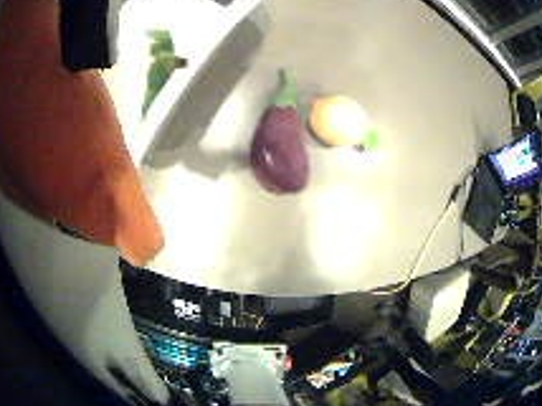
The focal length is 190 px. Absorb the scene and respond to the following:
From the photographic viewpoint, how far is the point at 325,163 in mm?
352

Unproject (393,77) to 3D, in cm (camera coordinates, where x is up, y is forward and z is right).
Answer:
(28.5, 32.6, 29.8)

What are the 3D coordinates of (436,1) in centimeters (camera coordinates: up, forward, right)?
(155.6, 53.8, 137.5)

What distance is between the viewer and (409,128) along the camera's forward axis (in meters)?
0.362

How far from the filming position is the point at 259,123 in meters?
0.273

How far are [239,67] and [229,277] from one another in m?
0.388

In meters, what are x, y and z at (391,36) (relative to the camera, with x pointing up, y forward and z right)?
(0.413, 0.296, 0.310)

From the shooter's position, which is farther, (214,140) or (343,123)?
(214,140)

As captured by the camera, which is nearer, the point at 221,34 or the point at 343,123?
the point at 221,34

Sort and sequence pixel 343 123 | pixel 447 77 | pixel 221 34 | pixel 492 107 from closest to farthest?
pixel 221 34 → pixel 343 123 → pixel 447 77 → pixel 492 107

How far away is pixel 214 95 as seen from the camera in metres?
0.300

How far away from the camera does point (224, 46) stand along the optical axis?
0.277m

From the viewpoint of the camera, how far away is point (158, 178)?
12.81 inches

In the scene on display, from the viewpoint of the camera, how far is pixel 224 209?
0.349m

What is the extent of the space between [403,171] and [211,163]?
1.362ft

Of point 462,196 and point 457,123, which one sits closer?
point 457,123

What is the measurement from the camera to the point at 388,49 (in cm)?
30.6

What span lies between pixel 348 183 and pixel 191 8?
44.2cm

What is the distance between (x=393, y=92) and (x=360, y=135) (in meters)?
0.205

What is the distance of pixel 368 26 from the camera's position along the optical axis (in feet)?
0.934

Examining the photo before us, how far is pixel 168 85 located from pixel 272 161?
0.524ft

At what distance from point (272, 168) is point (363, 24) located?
43.1 cm

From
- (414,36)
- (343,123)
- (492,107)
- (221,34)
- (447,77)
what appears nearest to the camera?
(221,34)
